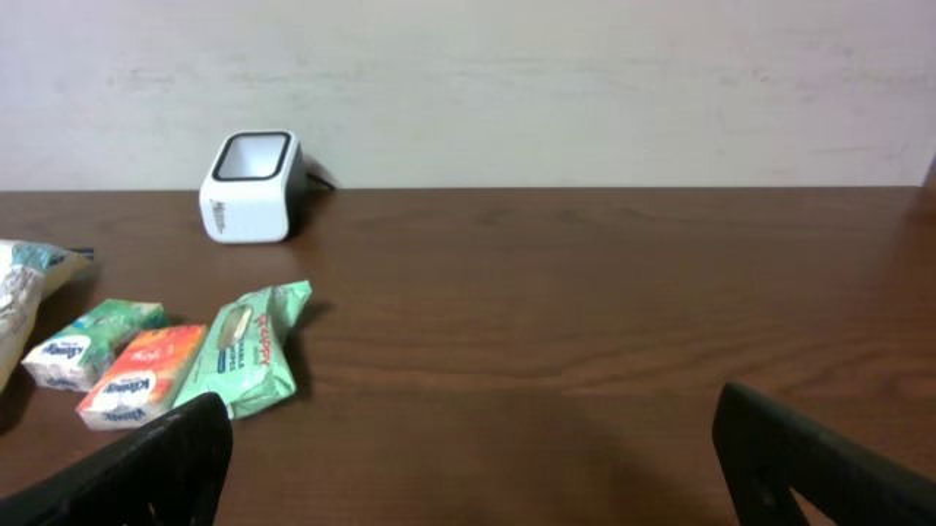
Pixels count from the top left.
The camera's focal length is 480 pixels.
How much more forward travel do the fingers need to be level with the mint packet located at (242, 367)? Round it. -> 17 centimeters
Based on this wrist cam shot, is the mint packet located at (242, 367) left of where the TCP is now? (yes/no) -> yes
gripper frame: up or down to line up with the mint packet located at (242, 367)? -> down
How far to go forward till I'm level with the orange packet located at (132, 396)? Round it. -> 15 centimeters
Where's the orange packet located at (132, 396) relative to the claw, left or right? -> left
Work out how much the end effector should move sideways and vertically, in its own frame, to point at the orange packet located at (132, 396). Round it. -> left by 20 centimeters / down by 12 centimeters
